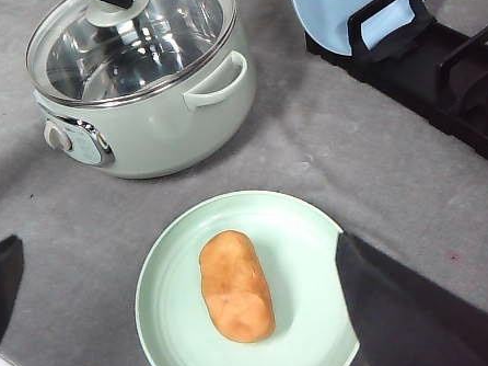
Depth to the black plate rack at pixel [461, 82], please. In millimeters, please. About 523 mm.
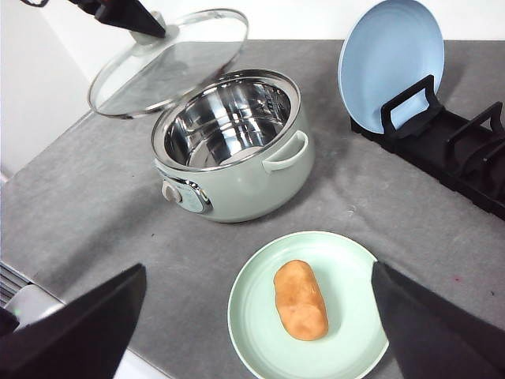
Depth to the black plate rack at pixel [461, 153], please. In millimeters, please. About 523 mm.
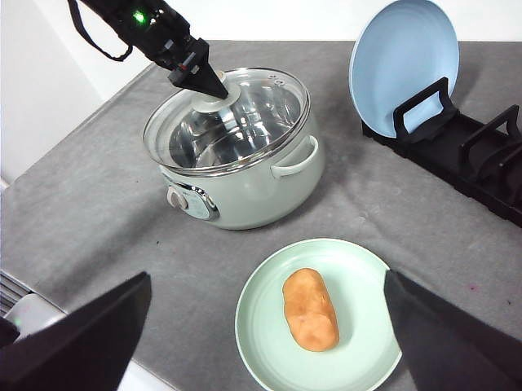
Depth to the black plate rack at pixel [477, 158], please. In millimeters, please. About 524 mm.
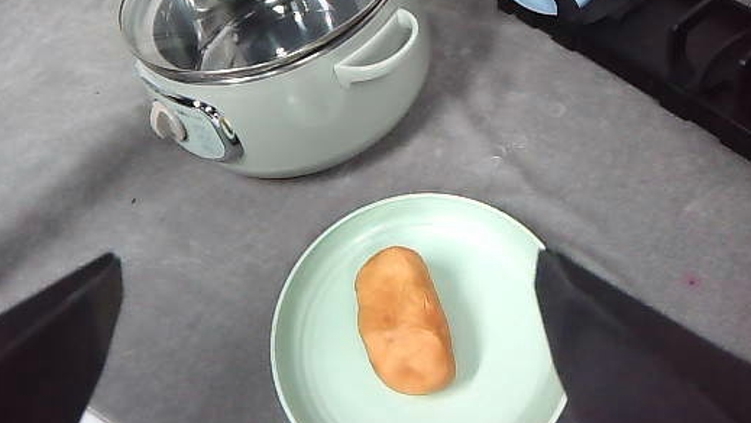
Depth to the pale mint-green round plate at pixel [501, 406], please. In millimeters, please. About 400 mm.
